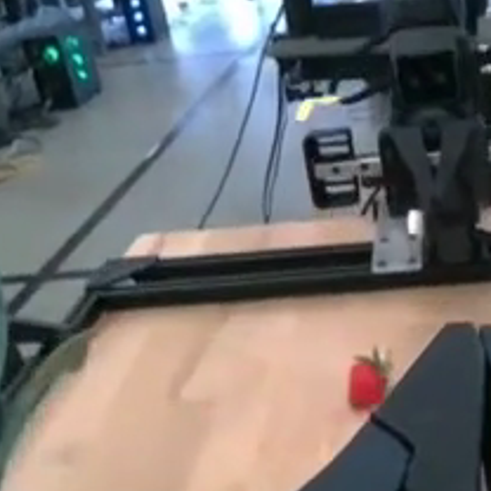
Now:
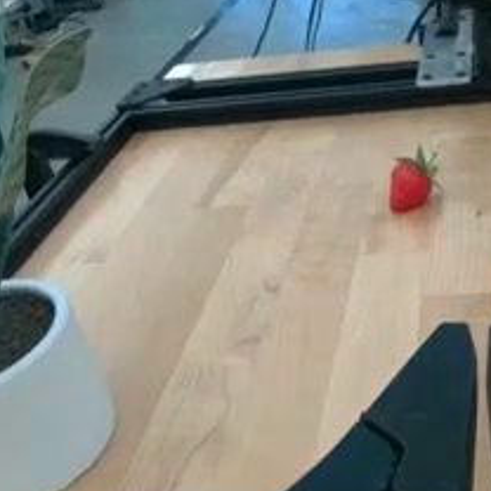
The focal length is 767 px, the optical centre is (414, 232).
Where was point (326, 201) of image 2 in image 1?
[290, 395]
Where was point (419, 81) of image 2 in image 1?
[374, 267]
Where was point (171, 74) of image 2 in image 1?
[134, 241]
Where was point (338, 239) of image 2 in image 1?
[302, 438]
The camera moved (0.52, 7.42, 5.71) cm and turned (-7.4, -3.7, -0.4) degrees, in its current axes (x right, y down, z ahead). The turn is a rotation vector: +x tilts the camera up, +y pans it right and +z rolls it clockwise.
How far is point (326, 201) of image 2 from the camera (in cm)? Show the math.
Same point in image 1: (290, 395)
Lens distortion: small
Without the rotation = (290, 395) rotated by (7.4, 3.7, 0.4) degrees = (341, 292)
Disparity in y = 292 - 201 = 91 px
Pixels from centre = 292 - 232 = 60 px
Depth = (focal length * move down - pixels from centre * move ahead) / disparity = (767 * 7.42 - 60 * 5.71) / 91 = (5691.14 - 342.6) / 91 = 5348.54 / 91 = 58.8 cm
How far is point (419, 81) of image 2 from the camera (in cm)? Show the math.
Same point in image 1: (374, 267)
Lens distortion: small
Without the rotation = (374, 267) rotated by (7.4, 3.7, 0.4) degrees = (424, 168)
Disparity in y = 168 - 81 = 87 px
Pixels from centre = 168 - 232 = -64 px
Depth = (focal length * move down - pixels from centre * move ahead) / disparity = (767 * 7.42 - (-64) * 5.71) / 87 = (5691.14 - (-365.44)) / 87 = 6056.58 / 87 = 69.6 cm
